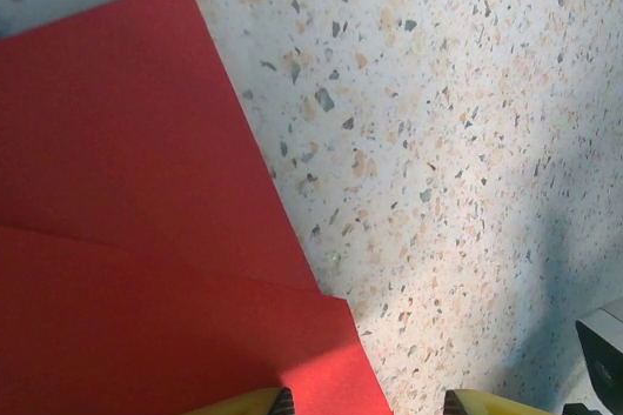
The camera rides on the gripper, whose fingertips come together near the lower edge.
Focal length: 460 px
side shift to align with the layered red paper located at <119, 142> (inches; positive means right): -1.3
